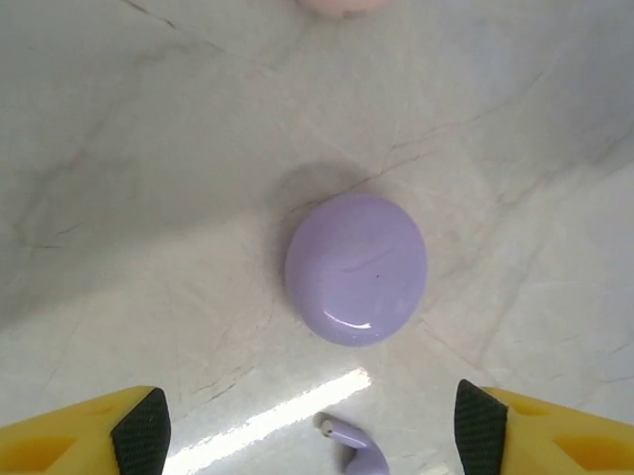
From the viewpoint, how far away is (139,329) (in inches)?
4.93

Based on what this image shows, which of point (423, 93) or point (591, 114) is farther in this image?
point (591, 114)

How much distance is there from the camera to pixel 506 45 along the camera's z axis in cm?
18.2

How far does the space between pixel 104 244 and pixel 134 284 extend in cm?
1.4

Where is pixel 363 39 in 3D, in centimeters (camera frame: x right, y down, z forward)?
(1.6, -6.7, 15.1)

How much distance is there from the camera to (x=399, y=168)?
16.2cm

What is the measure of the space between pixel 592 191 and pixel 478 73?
0.093 meters

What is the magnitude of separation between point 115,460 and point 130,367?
6.1cm

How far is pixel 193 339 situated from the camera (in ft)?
0.436

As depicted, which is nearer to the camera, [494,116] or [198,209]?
[198,209]

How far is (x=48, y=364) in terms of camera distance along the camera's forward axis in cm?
11.5

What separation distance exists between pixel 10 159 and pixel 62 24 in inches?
1.44

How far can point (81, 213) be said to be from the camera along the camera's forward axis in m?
0.116

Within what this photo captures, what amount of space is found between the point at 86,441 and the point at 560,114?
217 mm

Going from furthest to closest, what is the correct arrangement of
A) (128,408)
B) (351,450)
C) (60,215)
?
(351,450) > (60,215) > (128,408)

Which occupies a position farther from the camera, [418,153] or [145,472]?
[418,153]

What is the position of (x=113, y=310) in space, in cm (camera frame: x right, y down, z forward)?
(-5.7, 2.0, 12.2)

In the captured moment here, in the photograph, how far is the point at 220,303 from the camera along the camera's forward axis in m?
0.136

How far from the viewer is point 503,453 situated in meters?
0.074

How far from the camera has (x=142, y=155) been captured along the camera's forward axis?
0.122 meters

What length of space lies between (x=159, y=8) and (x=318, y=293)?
0.300 ft

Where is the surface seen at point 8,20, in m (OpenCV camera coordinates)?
(-0.075, -0.052, 0.105)

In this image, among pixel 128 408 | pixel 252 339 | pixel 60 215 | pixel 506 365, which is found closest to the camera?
pixel 128 408
